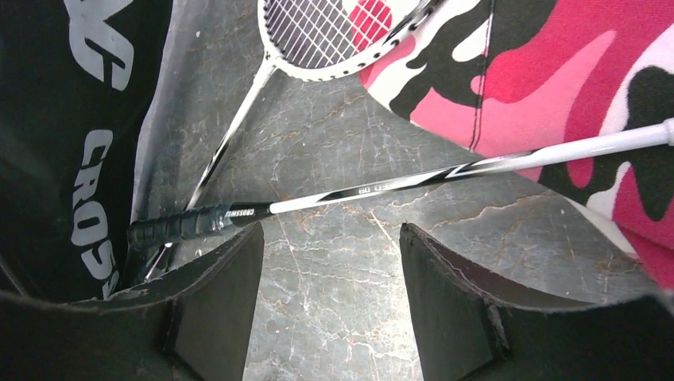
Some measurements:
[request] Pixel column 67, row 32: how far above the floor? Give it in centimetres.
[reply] Around 11.6 cm.
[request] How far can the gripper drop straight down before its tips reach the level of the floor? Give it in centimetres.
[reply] Around 7.3 cm.
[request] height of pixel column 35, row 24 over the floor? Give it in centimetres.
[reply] Around 13.5 cm.
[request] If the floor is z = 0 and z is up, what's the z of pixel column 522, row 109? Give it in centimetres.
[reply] Around 3.3 cm.
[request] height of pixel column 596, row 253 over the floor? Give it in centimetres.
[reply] Around 0.0 cm.
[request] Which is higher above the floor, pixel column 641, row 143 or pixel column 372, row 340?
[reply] Pixel column 641, row 143.
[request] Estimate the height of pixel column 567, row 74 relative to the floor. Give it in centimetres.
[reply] Around 3.6 cm.
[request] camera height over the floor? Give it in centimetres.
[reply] Around 19.1 cm.
